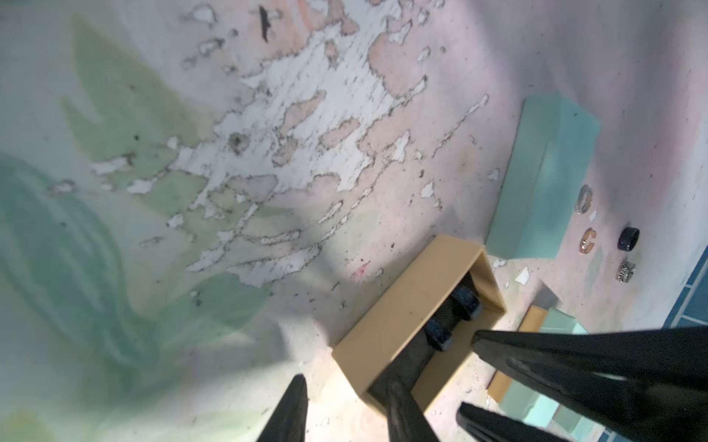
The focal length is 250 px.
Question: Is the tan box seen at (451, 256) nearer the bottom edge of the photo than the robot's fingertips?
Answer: no

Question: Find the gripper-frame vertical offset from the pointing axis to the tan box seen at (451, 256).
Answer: 0.032m up

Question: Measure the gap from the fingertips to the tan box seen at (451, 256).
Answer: 0.063m

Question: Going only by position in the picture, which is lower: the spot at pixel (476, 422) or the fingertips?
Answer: the spot at pixel (476, 422)

